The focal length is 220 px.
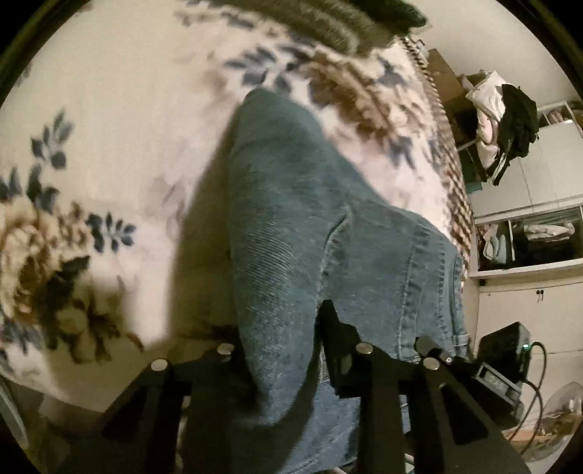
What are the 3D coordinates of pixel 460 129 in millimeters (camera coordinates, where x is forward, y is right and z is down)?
(1254, 1375, -966)

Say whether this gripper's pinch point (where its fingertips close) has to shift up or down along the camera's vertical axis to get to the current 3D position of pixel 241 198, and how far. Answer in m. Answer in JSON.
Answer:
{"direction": "up", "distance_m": 0.061}

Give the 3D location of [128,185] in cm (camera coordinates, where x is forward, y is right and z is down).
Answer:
(11.4, -11.0, -4.1)

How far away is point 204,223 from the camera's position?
0.14 metres

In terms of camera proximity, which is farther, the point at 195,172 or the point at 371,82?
the point at 371,82

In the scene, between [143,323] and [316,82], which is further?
[316,82]

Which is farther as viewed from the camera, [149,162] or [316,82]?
[316,82]

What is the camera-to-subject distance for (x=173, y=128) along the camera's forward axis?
123mm

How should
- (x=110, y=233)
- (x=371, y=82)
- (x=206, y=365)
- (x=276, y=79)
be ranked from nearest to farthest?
(x=206, y=365), (x=110, y=233), (x=276, y=79), (x=371, y=82)

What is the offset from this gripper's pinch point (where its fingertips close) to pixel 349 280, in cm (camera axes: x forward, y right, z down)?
(3.2, 4.2, -1.0)

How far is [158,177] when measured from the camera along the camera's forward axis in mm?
123

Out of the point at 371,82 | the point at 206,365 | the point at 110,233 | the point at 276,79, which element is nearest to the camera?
the point at 206,365

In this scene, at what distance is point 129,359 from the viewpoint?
4.31 inches

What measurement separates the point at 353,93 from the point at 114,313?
1.013 feet

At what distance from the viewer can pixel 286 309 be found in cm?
9.4

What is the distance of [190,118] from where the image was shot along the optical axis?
12.8 centimetres

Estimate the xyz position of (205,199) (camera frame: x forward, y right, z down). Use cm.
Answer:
(13.9, -5.9, -3.1)

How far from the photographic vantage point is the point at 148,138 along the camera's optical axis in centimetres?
11.6

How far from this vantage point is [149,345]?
0.390 ft

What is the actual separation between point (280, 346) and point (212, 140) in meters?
0.14

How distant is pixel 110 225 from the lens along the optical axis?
111mm

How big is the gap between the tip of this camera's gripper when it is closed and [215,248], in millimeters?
63

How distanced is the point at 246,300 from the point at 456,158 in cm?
55.4

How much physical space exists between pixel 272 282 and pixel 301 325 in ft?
0.08

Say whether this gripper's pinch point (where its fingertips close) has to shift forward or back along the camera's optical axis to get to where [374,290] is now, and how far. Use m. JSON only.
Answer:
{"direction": "forward", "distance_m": 0.041}

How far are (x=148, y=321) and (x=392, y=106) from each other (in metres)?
0.37

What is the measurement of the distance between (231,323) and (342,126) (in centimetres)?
19.7
